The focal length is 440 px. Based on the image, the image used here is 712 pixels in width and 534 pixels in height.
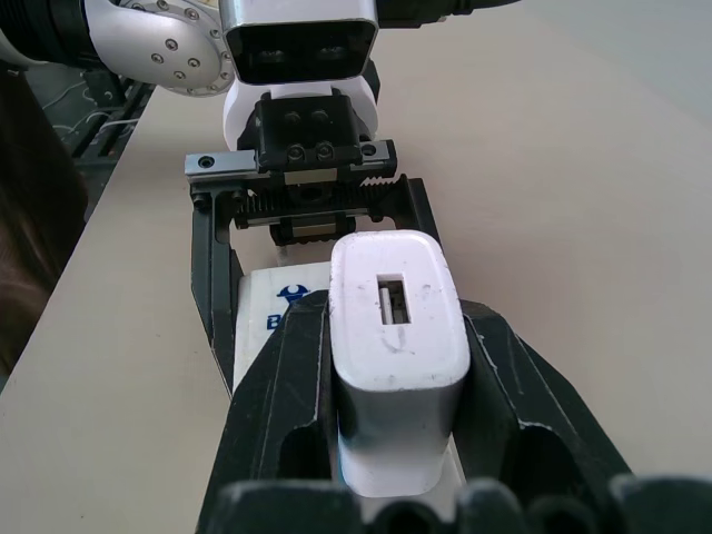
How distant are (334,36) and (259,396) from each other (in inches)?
4.26

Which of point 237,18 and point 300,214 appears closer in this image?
point 237,18

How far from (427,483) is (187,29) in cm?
19.9

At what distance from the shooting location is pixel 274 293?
0.129m

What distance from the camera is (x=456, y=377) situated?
69mm

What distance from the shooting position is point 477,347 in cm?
7.2

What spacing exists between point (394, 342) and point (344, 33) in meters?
0.097

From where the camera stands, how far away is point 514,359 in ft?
0.224

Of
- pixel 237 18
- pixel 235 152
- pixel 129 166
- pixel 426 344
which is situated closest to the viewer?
pixel 426 344

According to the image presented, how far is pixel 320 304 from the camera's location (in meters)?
0.083

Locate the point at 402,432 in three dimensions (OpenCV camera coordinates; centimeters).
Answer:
(1.0, 2.9, 7.6)

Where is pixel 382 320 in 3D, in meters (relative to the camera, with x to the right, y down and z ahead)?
(0.006, 0.010, 0.078)

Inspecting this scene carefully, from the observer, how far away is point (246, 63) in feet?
0.456

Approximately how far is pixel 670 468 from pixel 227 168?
17.6 cm

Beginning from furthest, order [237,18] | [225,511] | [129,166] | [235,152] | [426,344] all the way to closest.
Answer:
[129,166] → [235,152] → [237,18] → [426,344] → [225,511]

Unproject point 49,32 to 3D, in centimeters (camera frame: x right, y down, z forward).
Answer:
(-15.4, -12.1, 22.4)

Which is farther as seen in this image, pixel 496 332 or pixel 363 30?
pixel 363 30

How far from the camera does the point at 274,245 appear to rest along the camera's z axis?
0.705ft

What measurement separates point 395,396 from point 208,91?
18.1 cm

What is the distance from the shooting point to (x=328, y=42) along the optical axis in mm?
130

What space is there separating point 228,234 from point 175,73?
0.098 m

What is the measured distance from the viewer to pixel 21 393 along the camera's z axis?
17.0 cm

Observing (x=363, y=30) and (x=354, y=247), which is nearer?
(x=354, y=247)
